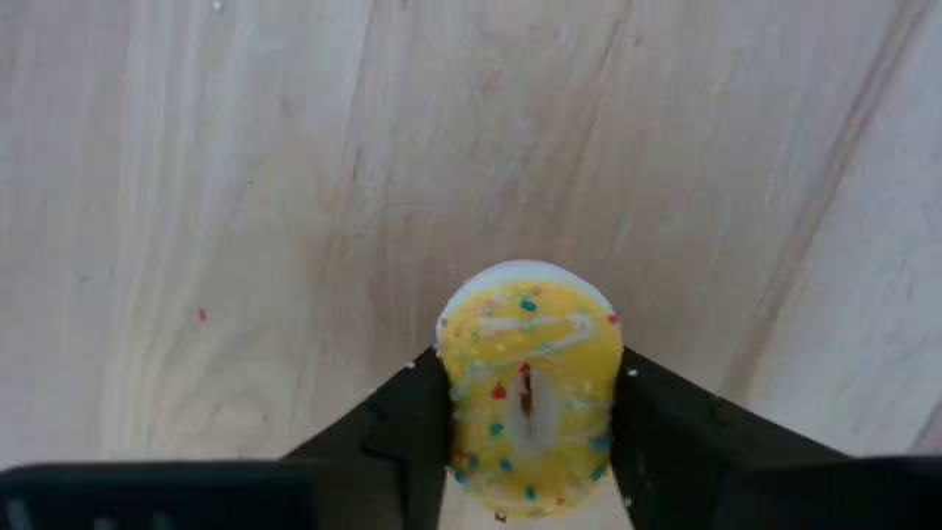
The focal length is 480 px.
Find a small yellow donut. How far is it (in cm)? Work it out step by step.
Position in the image: (527, 331)
Opposite edges: (452, 398), (615, 377)
Size in pixels = sqrt((615 - 452)**2 + (398 - 377)**2) = 164 px
Real size ~ 3.1 cm
Distance from the camera = focal length * real size / size in pixels = 480 * 3.1 / 164 = 9.1 cm
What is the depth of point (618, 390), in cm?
8.8
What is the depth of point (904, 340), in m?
0.10
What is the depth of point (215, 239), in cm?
10.7
